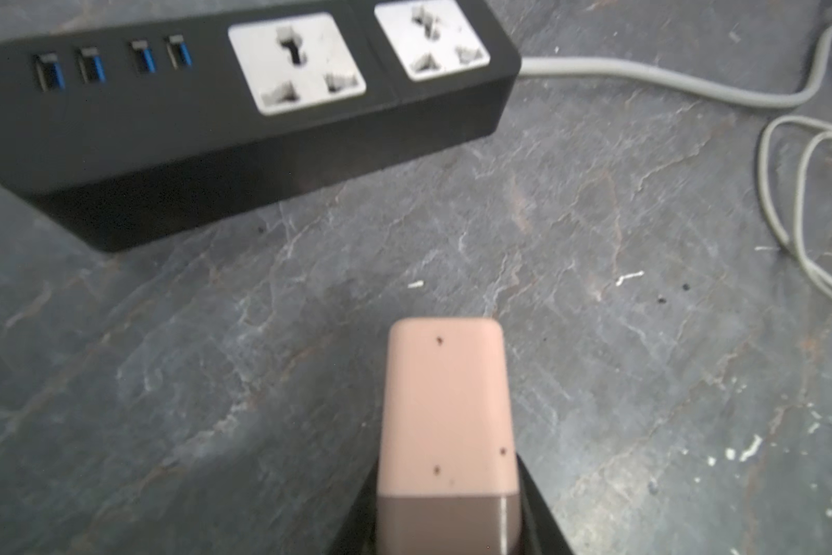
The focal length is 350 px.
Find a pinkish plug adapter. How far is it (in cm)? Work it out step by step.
Position in the image: (444, 404)
Edges: (380, 448), (514, 448)
Apparent span = 514 - 380 = 134 px
Actual span: about 2.6 cm
Depth = focal length * actual span / apparent span = 350 * 2.6 / 134 = 6.8 cm
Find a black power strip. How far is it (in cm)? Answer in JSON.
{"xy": [246, 100], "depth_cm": 10.4}
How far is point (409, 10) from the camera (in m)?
0.132
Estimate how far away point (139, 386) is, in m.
0.100
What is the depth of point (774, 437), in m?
0.137
